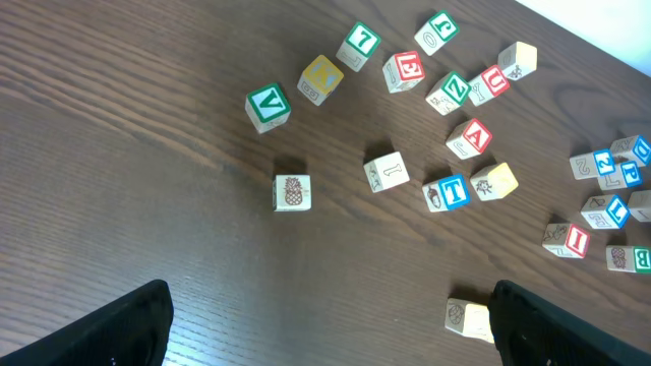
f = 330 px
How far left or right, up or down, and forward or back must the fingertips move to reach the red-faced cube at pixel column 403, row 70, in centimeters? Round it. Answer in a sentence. Seen from the gripper's frame, the fingertips reach the red-faced cube at pixel column 403, row 70 by moving 8 cm to the right, 3 cm up and 28 cm forward.
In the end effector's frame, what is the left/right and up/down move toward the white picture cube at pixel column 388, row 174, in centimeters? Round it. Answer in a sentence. The alignment correction needed for the white picture cube at pixel column 388, row 174 in the gripper frame is 6 cm to the right and 6 cm down.
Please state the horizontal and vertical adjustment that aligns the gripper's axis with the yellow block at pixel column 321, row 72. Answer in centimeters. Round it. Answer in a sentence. The sideways and vertical offset from the gripper's axis to the yellow block at pixel column 321, row 72 is 1 cm to the left and 3 cm up.
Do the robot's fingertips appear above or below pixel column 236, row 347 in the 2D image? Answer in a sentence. In the 2D image, the robot's fingertips are above pixel column 236, row 347.
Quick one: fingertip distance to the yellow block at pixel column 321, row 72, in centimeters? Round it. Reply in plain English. Straight-line range from the fingertips to the yellow block at pixel column 321, row 72: 26 cm.
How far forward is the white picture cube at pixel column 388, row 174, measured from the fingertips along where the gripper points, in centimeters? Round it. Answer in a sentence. The axial distance from the jaws to the white picture cube at pixel column 388, row 174 is 22 cm.
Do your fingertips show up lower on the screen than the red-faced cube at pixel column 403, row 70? Yes.
